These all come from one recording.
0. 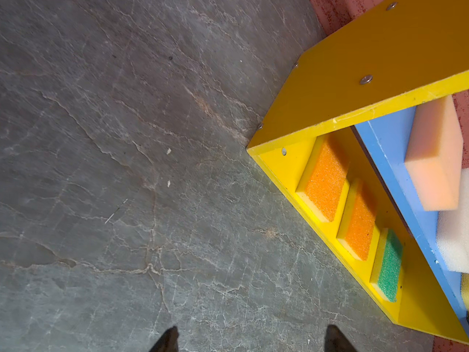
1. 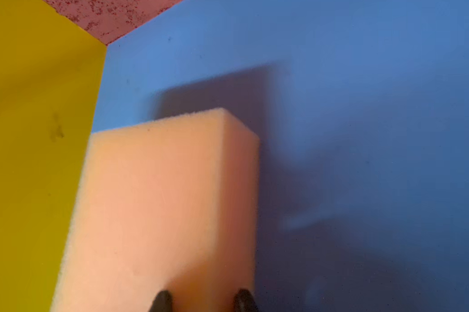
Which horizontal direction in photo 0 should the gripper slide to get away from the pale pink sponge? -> Left
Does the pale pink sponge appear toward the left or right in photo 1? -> Left
